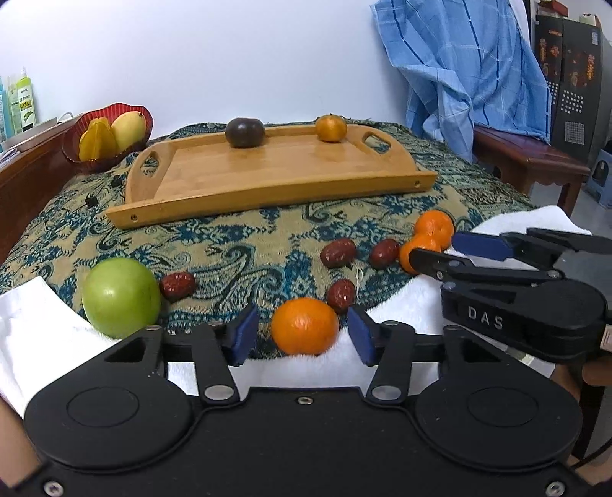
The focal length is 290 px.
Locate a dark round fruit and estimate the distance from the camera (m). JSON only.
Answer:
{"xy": [244, 132], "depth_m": 0.419}

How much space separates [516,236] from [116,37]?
925 mm

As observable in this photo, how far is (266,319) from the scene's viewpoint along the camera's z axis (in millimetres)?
197

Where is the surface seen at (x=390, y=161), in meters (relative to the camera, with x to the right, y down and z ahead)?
(0.118, -0.109, 0.369)

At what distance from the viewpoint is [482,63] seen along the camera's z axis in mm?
645

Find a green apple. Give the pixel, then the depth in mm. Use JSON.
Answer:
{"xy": [122, 298], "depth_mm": 149}

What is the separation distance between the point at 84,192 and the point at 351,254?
43.0 cm

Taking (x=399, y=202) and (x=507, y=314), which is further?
(x=399, y=202)

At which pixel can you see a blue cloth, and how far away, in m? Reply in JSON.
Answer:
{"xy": [459, 69], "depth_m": 0.632}

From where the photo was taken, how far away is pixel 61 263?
0.221 metres

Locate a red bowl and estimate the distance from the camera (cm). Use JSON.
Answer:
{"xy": [111, 133], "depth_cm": 42.4}

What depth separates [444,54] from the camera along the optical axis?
0.587 meters

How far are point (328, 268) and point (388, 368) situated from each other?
16.4 cm

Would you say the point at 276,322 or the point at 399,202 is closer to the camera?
the point at 276,322

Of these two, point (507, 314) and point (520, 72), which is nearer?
point (507, 314)

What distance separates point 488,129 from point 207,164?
81.0 cm

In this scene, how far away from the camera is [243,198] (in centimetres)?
28.0

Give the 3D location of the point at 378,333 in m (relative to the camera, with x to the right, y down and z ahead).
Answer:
(0.028, 0.035, 0.100)

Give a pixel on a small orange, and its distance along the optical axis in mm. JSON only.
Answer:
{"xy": [331, 129], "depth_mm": 439}

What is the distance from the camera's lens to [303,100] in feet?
2.494

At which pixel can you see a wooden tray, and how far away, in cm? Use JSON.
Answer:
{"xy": [267, 195], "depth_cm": 28.5}

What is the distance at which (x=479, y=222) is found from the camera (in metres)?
0.295

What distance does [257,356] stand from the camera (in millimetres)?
172
